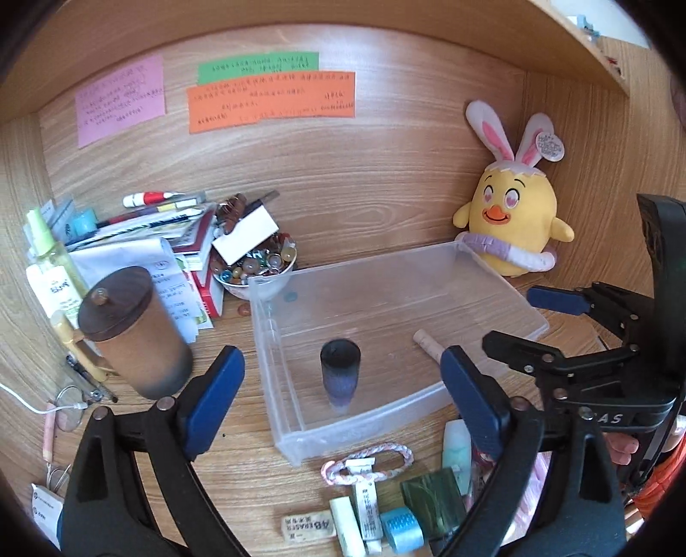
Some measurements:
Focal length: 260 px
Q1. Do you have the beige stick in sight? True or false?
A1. True

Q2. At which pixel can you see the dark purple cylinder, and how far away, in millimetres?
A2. column 341, row 377, 158 millimeters

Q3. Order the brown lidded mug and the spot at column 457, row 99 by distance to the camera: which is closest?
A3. The brown lidded mug

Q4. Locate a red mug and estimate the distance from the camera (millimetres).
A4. No red mug in view, so I can't say.

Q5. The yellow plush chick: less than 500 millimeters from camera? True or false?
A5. True

